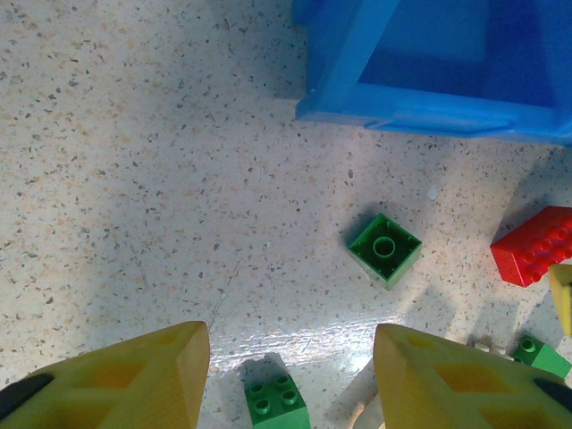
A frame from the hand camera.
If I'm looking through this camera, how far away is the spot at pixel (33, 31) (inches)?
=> Around 6.7 in
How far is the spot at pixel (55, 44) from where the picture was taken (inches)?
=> Around 6.8 in
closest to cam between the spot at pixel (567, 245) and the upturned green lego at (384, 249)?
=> The upturned green lego at (384, 249)
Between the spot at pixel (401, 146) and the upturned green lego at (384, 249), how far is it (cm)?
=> Around 7.0 cm
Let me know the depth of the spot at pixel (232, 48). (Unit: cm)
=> Around 19.5 cm
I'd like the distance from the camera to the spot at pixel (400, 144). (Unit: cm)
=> Around 22.9 cm
